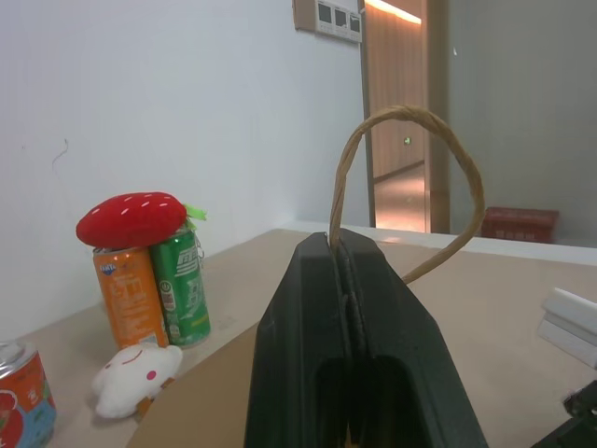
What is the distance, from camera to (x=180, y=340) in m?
0.433

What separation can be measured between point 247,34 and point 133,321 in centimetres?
67.7

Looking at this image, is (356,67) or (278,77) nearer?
(278,77)

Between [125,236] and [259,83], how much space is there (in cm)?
58.2

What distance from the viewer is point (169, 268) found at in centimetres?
42.6

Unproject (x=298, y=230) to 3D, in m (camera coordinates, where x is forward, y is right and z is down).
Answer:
(0.894, 0.000, 0.010)

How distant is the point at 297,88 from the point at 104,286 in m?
0.720

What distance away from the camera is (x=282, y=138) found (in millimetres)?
915

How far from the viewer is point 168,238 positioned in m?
0.426

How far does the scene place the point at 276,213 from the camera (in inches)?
36.18

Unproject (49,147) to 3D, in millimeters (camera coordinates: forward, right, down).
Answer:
(533, -364, -116)

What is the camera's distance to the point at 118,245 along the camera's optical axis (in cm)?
38.6

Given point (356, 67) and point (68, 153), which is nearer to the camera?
point (68, 153)

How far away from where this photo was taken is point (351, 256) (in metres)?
0.076

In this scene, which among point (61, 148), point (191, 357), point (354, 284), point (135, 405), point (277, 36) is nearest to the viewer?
point (354, 284)

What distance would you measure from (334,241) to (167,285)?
38.3 centimetres

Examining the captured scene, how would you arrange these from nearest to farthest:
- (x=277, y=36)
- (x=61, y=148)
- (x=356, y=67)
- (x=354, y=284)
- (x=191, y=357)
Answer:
(x=354, y=284)
(x=191, y=357)
(x=61, y=148)
(x=277, y=36)
(x=356, y=67)

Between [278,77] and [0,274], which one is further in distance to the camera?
[278,77]

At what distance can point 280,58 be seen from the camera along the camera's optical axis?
2.923 feet

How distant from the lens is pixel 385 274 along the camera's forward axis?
7.2 cm

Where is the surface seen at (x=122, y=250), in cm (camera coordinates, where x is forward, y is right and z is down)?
(39.4, -18.9, 2.7)

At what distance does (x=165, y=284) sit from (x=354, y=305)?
15.78 inches

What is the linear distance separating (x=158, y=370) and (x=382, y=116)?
0.353m
